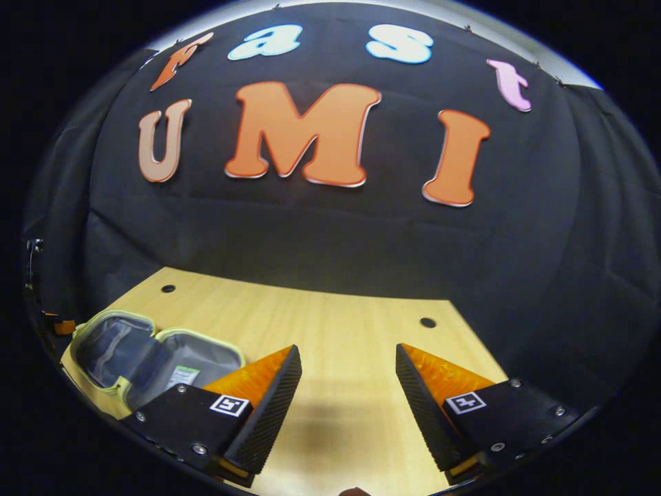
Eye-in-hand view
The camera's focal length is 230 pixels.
**Question:** For this image, determine the depth of the spot at pixel column 522, row 169. Measure in m. Just the number.
**Answer:** 0.426

**Question:** Which object has the greater depth, the spot at pixel column 194, row 382 or the spot at pixel column 450, row 235?
**Answer:** spot at pixel column 450, row 235

**Question:** how far away is the table at pixel column 328, row 324 from the camera in this shot
Measure in m. Just the number.
**Answer:** 0.551

**Question:** Calculate the distance from the table at pixel column 328, row 324 to the product at pixel column 181, row 376. Measure in m. Just the number.
**Answer:** 0.397

**Question:** Less than 0.1 m from the camera: is that where the product at pixel column 181, row 376 is?
**Answer:** No.

